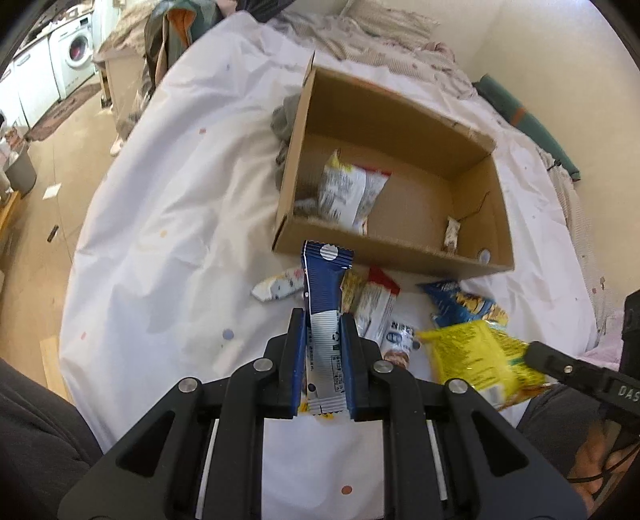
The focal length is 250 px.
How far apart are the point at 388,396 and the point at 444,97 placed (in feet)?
3.069

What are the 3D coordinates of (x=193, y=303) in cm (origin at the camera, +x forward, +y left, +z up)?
(20.1, 11.7, -4.3)

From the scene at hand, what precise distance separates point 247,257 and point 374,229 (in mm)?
154

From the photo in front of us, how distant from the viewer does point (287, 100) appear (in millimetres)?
335

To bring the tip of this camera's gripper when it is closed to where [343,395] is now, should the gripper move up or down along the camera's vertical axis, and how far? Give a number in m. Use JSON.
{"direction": "down", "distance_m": 0.033}

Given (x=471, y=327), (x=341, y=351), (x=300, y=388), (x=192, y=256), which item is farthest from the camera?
(x=192, y=256)

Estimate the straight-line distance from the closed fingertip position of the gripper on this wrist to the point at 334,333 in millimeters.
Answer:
19

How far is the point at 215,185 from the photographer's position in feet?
0.882

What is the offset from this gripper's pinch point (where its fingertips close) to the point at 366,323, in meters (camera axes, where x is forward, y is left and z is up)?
(0.100, -0.044, -0.030)

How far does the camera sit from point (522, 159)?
0.580 metres

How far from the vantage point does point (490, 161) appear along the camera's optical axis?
0.928 feet

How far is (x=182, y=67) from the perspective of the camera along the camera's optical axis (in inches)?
10.60

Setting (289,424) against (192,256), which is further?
(192,256)

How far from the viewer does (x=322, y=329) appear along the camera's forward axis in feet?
0.370

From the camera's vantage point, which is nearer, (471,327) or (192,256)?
(471,327)

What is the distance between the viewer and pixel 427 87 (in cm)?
67.2

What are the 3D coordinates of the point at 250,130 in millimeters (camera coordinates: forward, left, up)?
(321, 105, 187)

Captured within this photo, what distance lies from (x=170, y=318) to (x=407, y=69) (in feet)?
3.230

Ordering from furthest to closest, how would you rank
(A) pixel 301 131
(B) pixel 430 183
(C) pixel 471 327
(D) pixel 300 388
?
(B) pixel 430 183 → (A) pixel 301 131 → (C) pixel 471 327 → (D) pixel 300 388

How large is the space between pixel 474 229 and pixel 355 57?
744 mm

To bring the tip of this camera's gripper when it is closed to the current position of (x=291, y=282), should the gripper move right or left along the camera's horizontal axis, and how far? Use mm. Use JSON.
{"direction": "left", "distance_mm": 27}

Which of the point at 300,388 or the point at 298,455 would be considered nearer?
the point at 300,388

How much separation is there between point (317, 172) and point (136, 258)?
23.3 centimetres

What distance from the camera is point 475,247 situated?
1.006ft

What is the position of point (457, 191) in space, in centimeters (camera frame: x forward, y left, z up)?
(35.2, -22.4, 10.7)

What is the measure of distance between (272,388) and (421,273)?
0.816 feet

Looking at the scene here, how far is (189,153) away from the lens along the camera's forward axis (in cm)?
27.3
